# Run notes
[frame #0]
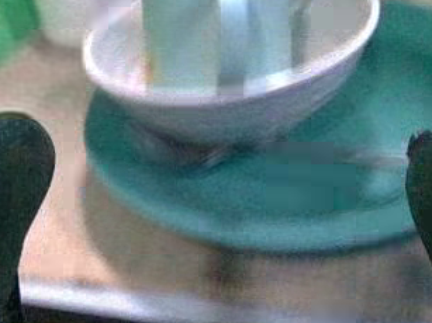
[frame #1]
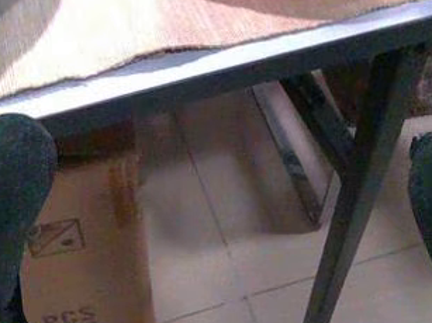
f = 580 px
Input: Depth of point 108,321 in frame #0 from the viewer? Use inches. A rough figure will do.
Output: 10
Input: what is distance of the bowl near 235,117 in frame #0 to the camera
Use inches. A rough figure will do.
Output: 9
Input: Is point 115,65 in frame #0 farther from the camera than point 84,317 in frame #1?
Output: no
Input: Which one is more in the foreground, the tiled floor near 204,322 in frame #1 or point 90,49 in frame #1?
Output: point 90,49 in frame #1
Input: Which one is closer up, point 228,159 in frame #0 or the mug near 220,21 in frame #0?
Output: mug near 220,21 in frame #0
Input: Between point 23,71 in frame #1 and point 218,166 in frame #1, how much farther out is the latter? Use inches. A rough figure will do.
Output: 29
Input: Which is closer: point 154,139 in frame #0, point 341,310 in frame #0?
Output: point 341,310 in frame #0
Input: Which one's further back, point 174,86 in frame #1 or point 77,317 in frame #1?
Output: point 77,317 in frame #1
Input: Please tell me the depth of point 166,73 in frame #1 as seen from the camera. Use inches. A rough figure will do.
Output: 9
